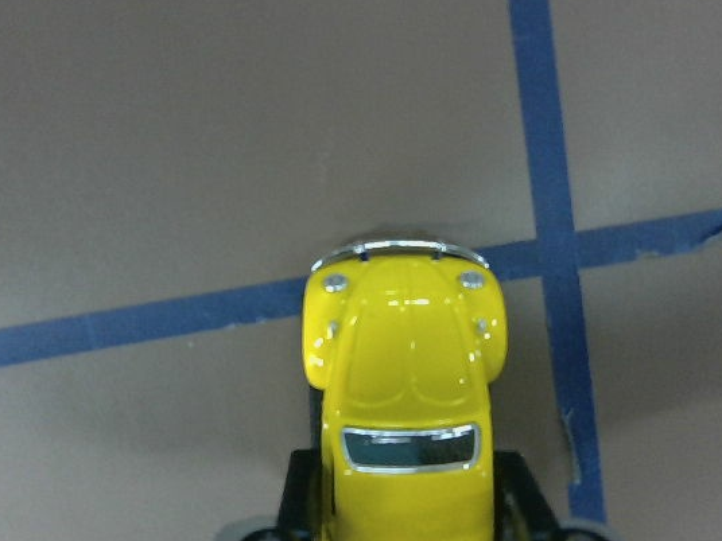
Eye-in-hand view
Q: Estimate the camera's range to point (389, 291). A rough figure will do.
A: 136 millimetres.
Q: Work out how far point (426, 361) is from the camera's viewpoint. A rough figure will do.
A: 132 millimetres.
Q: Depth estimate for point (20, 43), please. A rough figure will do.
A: 148 millimetres.
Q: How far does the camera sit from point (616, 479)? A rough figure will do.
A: 173 millimetres.
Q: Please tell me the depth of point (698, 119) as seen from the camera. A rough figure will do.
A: 157 millimetres.
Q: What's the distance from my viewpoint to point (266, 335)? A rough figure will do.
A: 162 millimetres.
